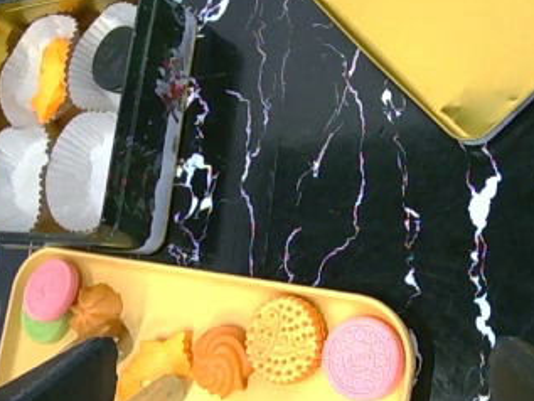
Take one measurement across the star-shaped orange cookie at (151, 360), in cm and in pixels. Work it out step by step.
Physical span ~ 2.6 cm
Edge pixels: (144, 340), (158, 378)
Apparent span = sqrt((158 - 144)**2 + (378 - 340)**2) = 40 px
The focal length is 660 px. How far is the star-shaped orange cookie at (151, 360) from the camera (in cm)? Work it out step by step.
Distance from the camera = focal length * physical span / apparent span = 660 * 2.6 / 40 = 42.9 cm
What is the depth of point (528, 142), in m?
0.33
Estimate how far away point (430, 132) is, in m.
0.35
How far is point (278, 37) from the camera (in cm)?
41.3
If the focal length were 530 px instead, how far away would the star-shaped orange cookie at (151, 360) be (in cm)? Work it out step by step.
Distance from the camera = focal length * physical span / apparent span = 530 * 2.6 / 40 = 34.5 cm
